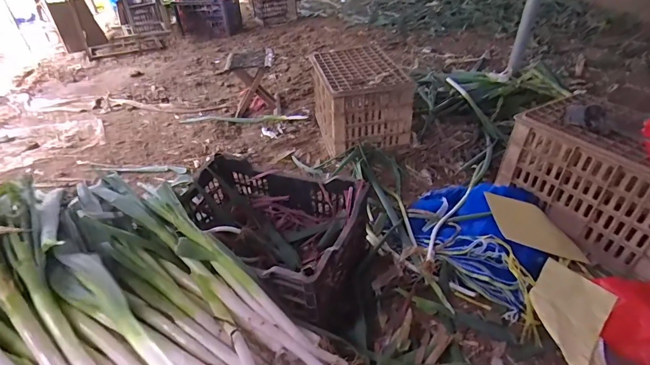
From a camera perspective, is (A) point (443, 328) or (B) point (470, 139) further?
(B) point (470, 139)

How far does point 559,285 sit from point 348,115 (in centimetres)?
85.1

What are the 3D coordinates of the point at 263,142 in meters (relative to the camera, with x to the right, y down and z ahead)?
(-0.279, -0.179, 1.622)

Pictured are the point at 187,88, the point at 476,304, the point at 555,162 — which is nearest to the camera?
the point at 476,304

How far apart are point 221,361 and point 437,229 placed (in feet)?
2.311

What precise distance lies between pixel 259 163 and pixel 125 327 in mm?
1040

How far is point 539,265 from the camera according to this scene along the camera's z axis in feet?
2.913

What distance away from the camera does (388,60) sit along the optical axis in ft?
5.005

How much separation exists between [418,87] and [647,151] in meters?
1.103

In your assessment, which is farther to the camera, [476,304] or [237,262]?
[476,304]

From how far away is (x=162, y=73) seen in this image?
94.21 inches

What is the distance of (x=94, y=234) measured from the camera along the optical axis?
735 mm

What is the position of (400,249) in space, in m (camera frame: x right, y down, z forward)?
(0.221, 0.195, 1.046)

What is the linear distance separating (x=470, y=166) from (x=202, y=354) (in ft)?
3.668

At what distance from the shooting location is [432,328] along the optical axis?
0.847 metres

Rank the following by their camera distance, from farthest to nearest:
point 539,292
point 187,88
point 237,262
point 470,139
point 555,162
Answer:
point 187,88
point 470,139
point 555,162
point 539,292
point 237,262

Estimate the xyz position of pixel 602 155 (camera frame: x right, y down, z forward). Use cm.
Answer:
(70.2, -6.9, 90.8)

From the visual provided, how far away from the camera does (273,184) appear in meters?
1.018

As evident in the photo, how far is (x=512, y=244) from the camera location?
92.1cm

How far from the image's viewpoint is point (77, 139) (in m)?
1.765

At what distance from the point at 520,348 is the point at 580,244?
0.385 meters

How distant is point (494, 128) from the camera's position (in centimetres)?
154.9

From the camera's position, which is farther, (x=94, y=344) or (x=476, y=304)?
(x=476, y=304)
